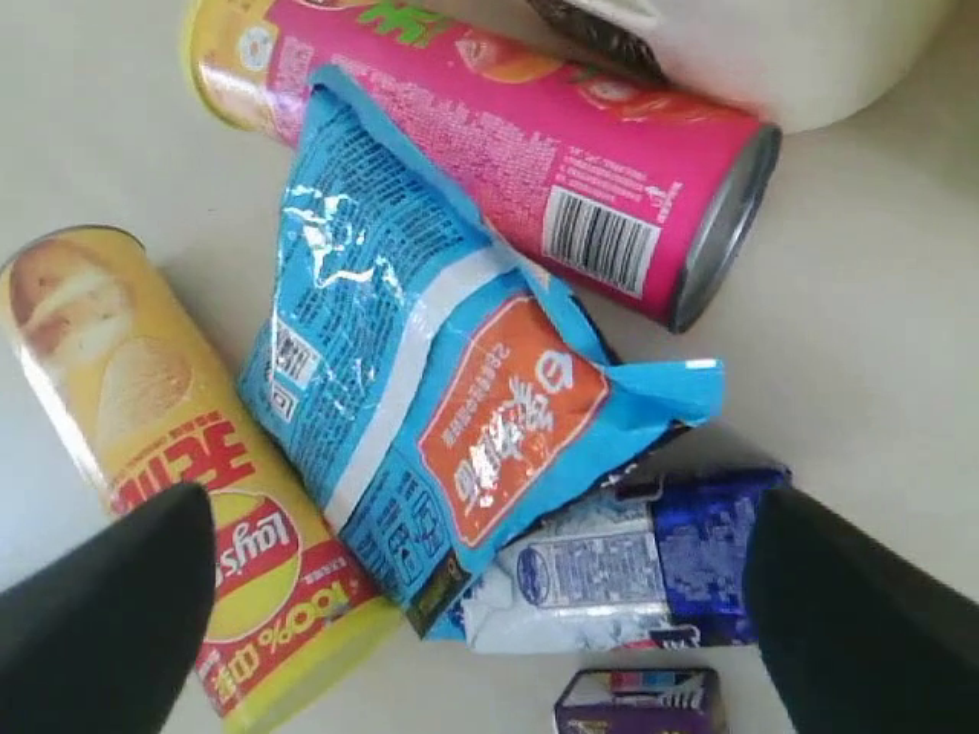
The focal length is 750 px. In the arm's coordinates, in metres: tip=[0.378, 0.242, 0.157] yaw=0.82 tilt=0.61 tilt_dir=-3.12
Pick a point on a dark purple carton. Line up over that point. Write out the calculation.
Dark purple carton: at (678, 699)
Where the gripper would land: (652, 470)
Gap right in the image ~ 0.005 m
Gap up in the image ~ -0.070 m
Image right, in the arm's axes = (cos(yaw), sin(yaw)) = (cos(0.82), sin(0.82)) = (0.682, 0.731)
Image up, in the arm's axes = (-sin(yaw), cos(yaw)) = (-0.731, 0.682)
Move = gap right * image right + gap up * image up = 0.005 * (0.682, 0.731) + (-0.070) * (-0.731, 0.682) = (0.055, -0.044) m
New position = tip + move = (0.378, 0.242) + (0.055, -0.044) = (0.433, 0.198) m
Distance to move = sqrt(0.055**2 + (-0.044)**2) = 0.070 m
Already lined up (within 0.02 m)? 0.070 >= 0.02, so no
